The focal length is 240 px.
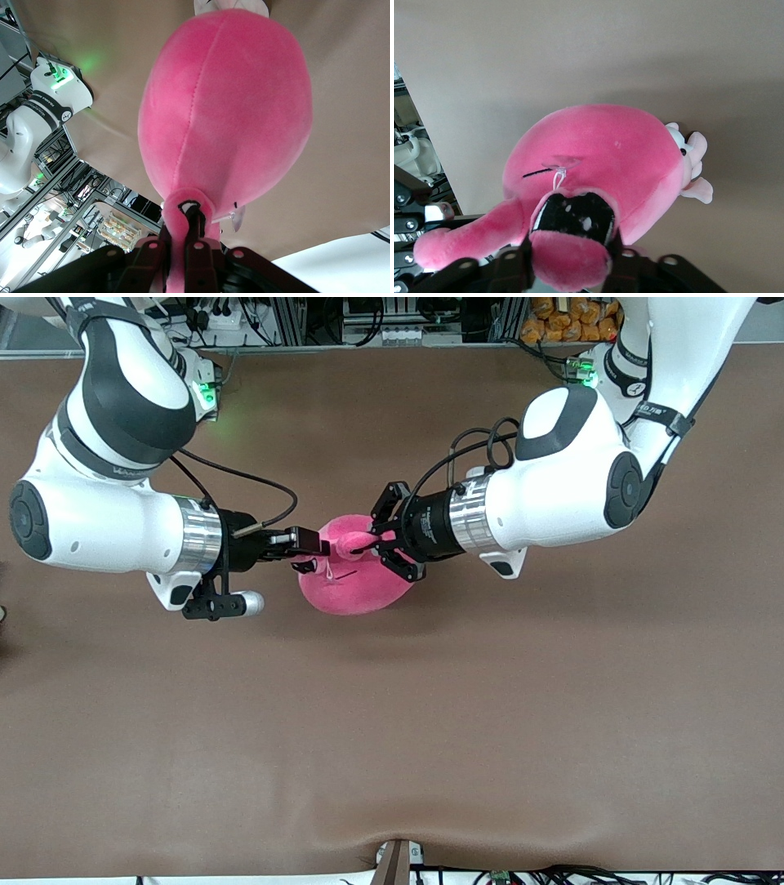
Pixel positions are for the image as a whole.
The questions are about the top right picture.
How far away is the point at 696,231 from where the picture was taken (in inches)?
20.57

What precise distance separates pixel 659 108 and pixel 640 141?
311 mm

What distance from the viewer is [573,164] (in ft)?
0.545

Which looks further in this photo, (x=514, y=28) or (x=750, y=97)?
(x=514, y=28)

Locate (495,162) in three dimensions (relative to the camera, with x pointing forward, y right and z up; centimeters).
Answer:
(92.1, -37.0, -5.9)

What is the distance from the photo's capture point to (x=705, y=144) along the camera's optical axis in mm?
423

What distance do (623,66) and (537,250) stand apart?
0.421 m

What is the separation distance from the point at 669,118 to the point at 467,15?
2.114 ft

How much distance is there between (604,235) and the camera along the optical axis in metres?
0.124

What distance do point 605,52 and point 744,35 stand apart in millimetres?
241

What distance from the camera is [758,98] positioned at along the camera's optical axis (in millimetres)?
364

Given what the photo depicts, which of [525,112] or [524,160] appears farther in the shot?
[525,112]

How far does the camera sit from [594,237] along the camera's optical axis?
122mm

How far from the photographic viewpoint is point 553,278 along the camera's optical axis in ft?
0.379

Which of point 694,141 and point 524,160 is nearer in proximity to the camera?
point 524,160

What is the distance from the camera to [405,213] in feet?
0.754

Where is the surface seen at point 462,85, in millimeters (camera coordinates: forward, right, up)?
(844, -461, 224)
